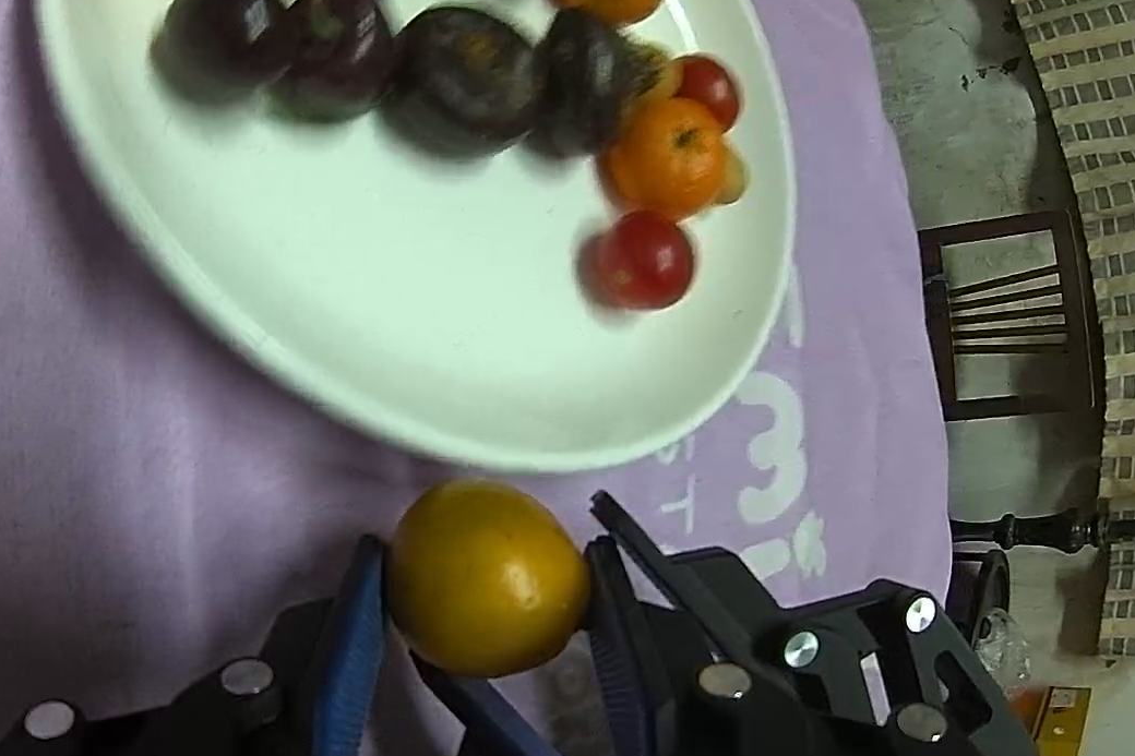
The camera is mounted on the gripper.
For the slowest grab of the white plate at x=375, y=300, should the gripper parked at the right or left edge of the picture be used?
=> Right.
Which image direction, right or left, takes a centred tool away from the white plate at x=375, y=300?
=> Right.
